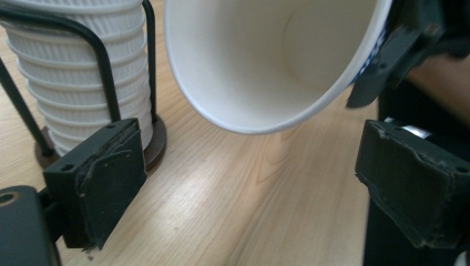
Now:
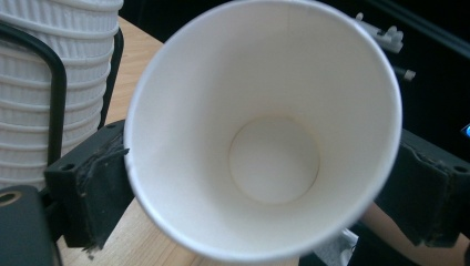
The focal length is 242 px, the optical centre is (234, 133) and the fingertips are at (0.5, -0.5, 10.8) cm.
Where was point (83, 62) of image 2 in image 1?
[119, 36]
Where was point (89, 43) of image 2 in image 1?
[119, 16]
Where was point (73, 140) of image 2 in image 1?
[130, 113]
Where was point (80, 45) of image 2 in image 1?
[112, 20]
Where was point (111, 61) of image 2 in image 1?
[146, 32]
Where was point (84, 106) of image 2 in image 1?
[132, 80]
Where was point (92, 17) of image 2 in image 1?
out of view
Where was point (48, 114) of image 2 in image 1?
[103, 92]
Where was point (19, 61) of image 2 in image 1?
[68, 46]
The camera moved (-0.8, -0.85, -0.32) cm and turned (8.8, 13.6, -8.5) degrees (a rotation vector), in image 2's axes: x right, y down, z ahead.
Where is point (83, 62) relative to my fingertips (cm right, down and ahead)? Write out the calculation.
Same point in image 1: (119, 36)
Lens distortion: small
Without the rotation = (119, 36) rotated by (-8.8, -13.6, 8.5) degrees = (63, 45)
Shift in x = 63 − 83 = -20 px
Pixels from centre = 63 − 234 = -171 px
Depth = (focal length × move right − pixels from centre × move ahead) / shift = (242 × (-0.8) − (-171) × (-0.32)) / (-20) = (-193.6 − 54.72) / (-20) = -248.32 / (-20) = 12.4 cm
Right of the camera ≈ -7.9 cm
Down from the camera ≈ -3.7 cm
Offset = (right, down, depth) − fingertips = (-7.9, -3.7, 12.4) − (0.5, -0.5, 10.8) = (-8.4, -3.2, 1.6) cm
Between the fingers? no
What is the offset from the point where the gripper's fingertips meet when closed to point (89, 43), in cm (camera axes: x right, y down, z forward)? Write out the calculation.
Same point in image 1: (119, 16)
Lens distortion: small
Without the rotation = (119, 16) rotated by (-8.8, -13.6, 8.5) degrees = (69, 25)
Shift in x = 69 − 89 = -20 px
Pixels from centre = 69 − 234 = -165 px
Depth = (focal length × move right − pixels from centre × move ahead) / shift = (242 × (-0.8) − (-165) × (-0.32)) / (-20) = (-193.6 − 52.8) / (-20) = -246.4 / (-20) = 12.3 cm
Right of the camera = (x − centre x) × depth / focal length = (89 − 234) × 12.3 / 242 = -7.4 cm
Down from the camera = (y − centre y) × depth / focal length = (43 − 133) × 12.3 / 242 = -4.6 cm
Offset = (right, down, depth) − fingertips = (-7.4, -4.6, 12.3) − (0.5, -0.5, 10.8) = (-7.9, -4.1, 1.5) cm
Between the fingers? no
